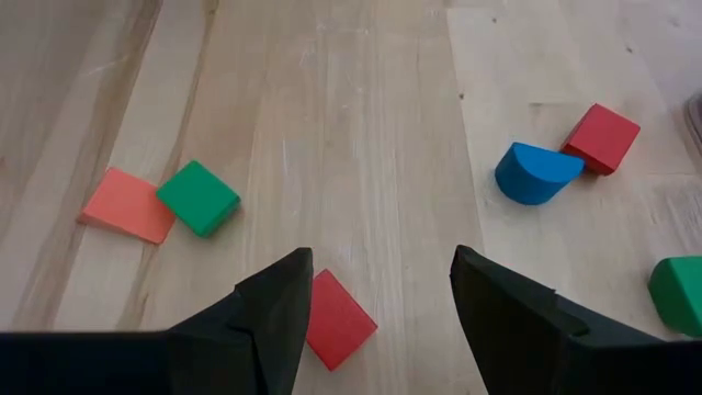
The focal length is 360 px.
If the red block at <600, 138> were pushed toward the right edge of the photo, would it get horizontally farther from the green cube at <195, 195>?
yes
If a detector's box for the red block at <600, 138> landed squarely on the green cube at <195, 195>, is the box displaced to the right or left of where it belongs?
left
